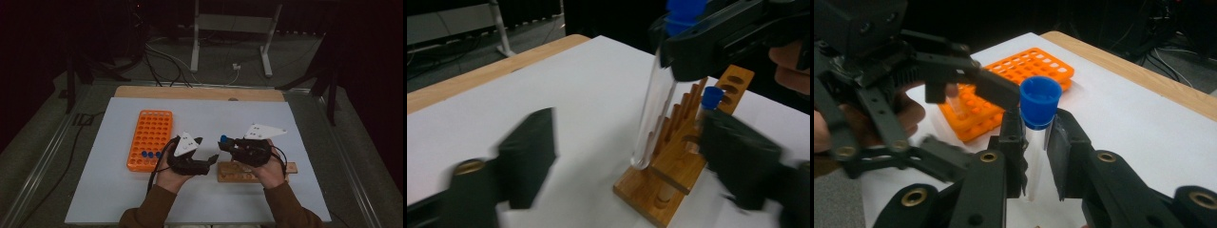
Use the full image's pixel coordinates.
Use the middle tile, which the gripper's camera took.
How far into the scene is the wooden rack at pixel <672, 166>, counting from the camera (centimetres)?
16.9
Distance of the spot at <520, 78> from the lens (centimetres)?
40.2
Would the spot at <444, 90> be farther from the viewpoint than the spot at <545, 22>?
No
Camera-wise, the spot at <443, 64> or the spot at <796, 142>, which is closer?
spot at <796, 142>
